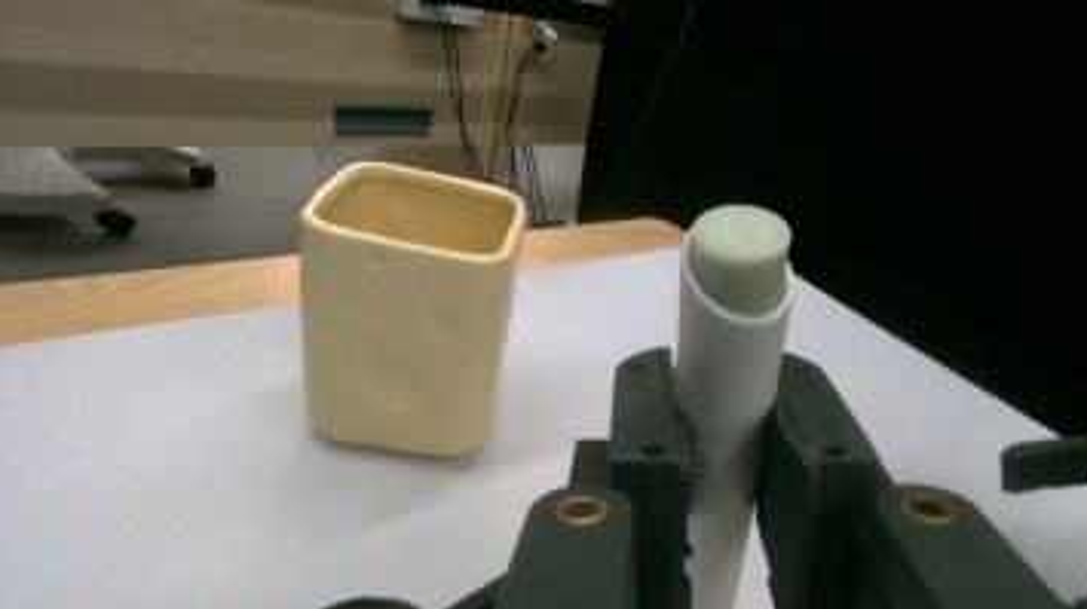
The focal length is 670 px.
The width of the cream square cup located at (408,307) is 8.0 cm.
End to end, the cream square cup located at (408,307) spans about 12.9 cm.
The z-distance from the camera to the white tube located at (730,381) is 8.6 cm.
